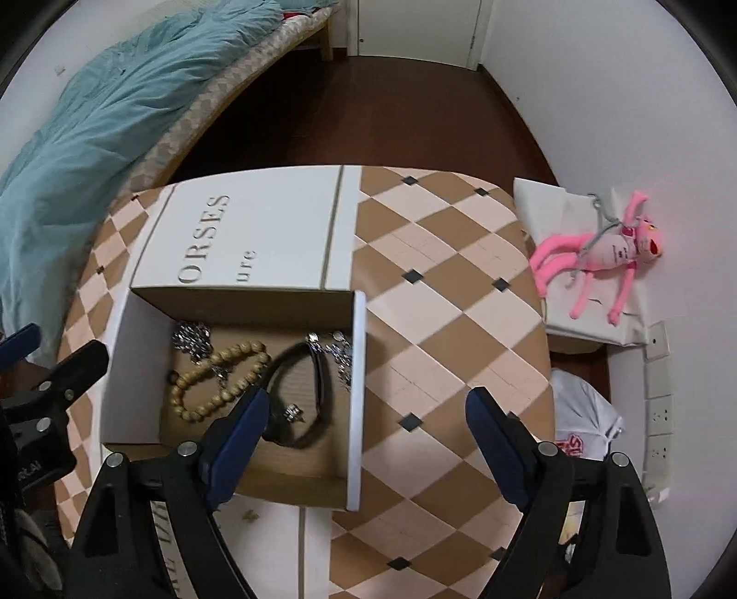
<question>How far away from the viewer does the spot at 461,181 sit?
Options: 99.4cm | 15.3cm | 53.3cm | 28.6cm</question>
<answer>28.6cm</answer>
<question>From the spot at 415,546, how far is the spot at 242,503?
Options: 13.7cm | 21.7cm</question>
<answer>13.7cm</answer>
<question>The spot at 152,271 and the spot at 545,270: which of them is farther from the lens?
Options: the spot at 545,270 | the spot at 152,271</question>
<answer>the spot at 545,270</answer>
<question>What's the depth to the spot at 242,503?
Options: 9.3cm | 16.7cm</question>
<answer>16.7cm</answer>
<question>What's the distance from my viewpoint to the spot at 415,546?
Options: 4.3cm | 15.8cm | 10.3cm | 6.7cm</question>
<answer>15.8cm</answer>
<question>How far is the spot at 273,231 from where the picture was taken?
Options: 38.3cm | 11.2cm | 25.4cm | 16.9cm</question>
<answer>25.4cm</answer>
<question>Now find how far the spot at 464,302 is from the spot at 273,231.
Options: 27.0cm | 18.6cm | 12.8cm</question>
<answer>18.6cm</answer>
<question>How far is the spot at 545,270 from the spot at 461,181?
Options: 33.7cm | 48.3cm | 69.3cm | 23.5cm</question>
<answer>33.7cm</answer>
